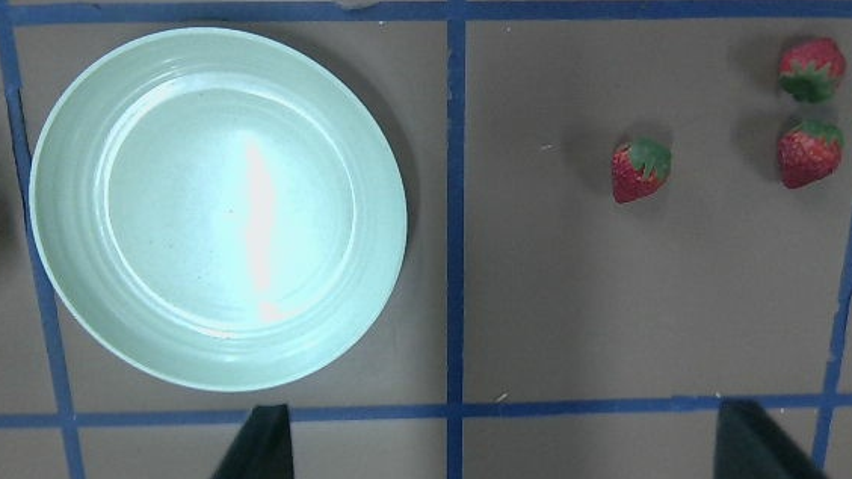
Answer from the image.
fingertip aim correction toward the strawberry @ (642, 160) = right by 8 centimetres and up by 4 centimetres
